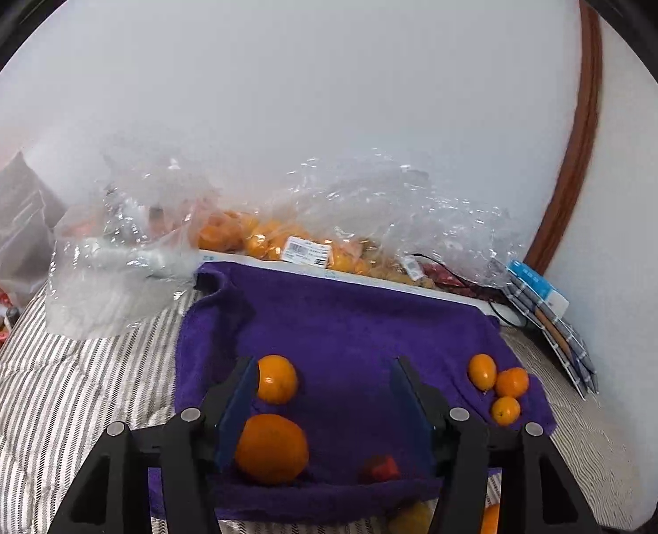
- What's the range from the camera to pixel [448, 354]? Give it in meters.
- ~0.271 meters
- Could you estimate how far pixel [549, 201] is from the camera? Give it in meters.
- ~0.542 meters
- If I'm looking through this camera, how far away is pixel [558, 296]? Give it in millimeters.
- ~387 millimeters
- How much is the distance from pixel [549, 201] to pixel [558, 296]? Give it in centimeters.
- ~32.2 centimeters
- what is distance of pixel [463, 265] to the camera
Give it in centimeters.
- ~40.4 centimeters
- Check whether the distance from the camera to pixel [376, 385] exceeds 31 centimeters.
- no
